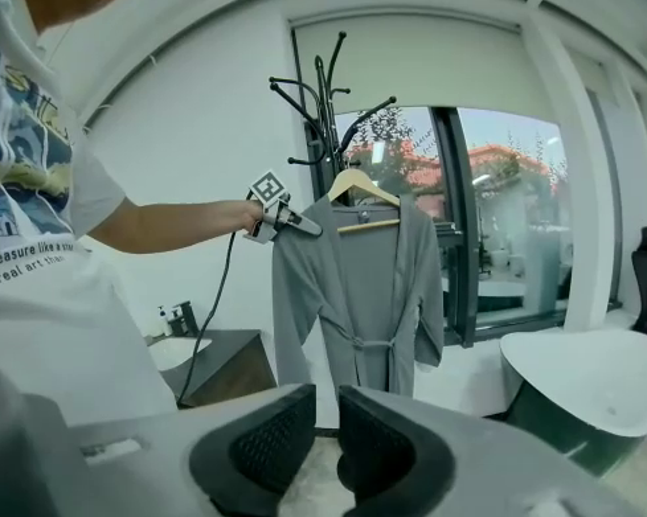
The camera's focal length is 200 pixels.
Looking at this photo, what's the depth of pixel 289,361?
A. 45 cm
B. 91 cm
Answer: A
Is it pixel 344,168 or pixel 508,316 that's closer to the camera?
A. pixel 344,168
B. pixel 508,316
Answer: A
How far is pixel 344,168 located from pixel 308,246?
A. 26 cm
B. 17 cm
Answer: A
